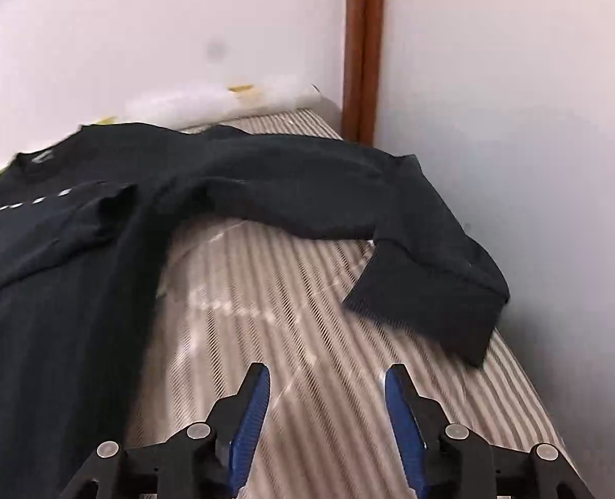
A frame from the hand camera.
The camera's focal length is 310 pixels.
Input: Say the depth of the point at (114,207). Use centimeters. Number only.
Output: 24.4
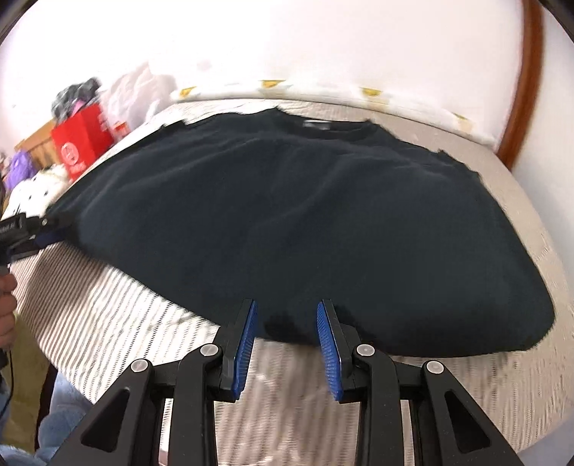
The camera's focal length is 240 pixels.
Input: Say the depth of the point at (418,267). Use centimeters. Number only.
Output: 14.2
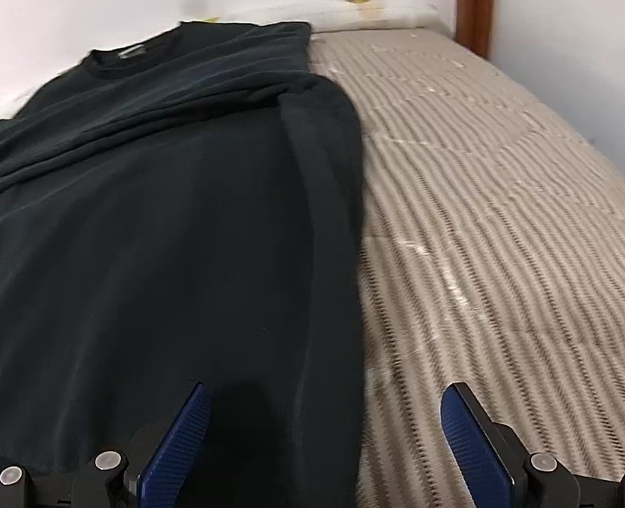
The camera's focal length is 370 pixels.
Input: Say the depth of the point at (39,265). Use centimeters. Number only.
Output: 17.4
